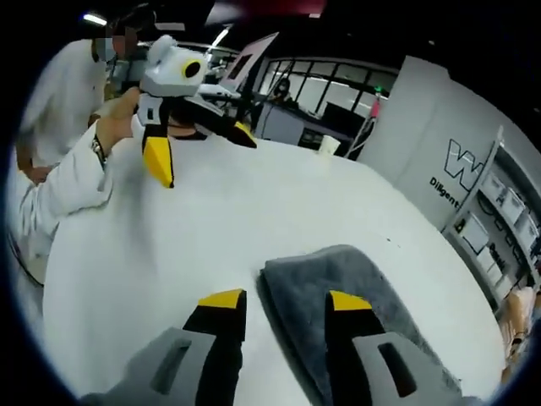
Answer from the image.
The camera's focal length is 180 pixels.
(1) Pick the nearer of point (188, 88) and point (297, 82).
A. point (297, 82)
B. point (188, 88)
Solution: B.
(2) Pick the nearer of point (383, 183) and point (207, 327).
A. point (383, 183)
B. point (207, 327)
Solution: B.
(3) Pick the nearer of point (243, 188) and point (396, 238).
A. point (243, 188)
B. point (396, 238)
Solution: A.
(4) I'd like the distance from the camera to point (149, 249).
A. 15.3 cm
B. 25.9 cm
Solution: A.
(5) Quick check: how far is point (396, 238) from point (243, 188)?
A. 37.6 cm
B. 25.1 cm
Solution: A.
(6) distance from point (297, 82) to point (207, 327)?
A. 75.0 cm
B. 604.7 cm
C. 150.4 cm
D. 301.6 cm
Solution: B.
